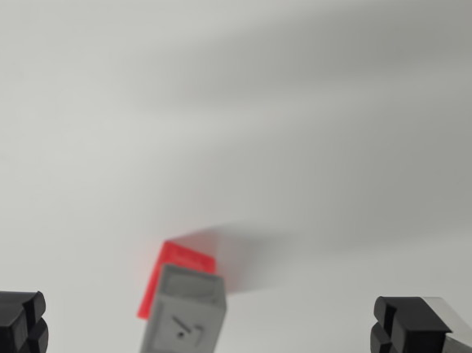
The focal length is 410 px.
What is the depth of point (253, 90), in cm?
35.8
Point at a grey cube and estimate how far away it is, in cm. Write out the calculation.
Position in the image: (188, 313)
Opposite edges: (152, 308), (221, 327)
Size in pixels = sqrt((221 - 152)**2 + (327 - 308)**2) = 72 px
Physical size ~ 5.2 cm
Distance = focal length * physical size / size in pixels = 410 * 5.2 / 72 = 29.6 cm
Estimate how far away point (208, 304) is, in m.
0.300
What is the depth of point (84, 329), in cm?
42.8
